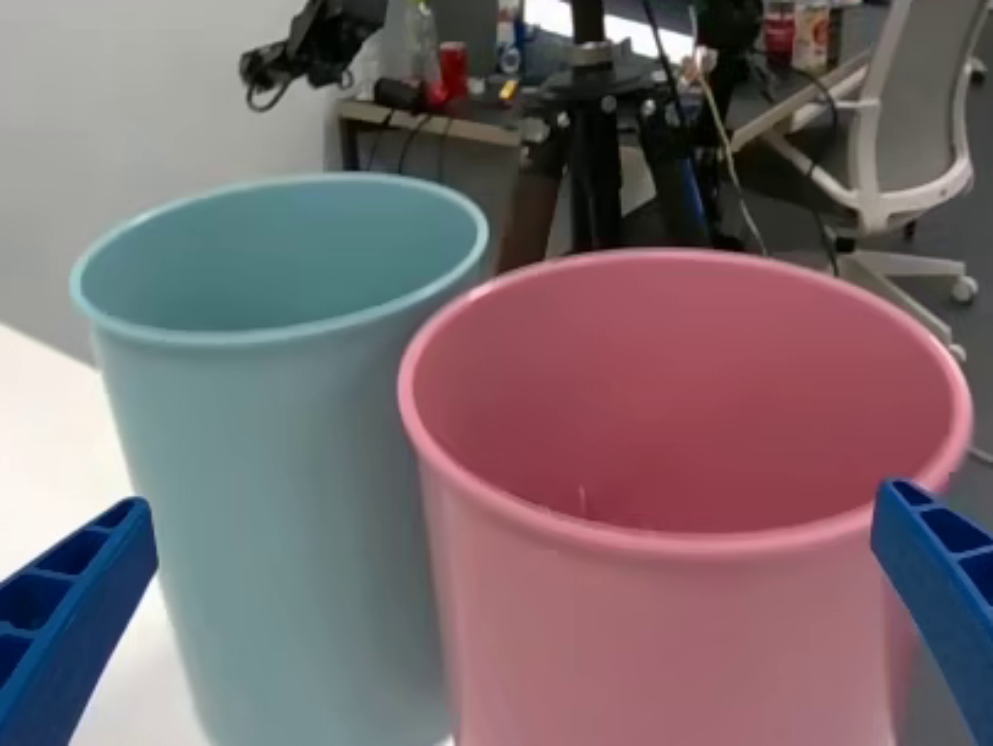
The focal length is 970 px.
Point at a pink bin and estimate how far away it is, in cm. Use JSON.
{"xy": [668, 676], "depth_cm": 23.1}
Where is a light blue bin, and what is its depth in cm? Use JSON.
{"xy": [272, 483], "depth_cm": 34.2}
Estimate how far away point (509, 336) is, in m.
0.346
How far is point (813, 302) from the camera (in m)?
0.333
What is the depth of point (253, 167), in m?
1.816
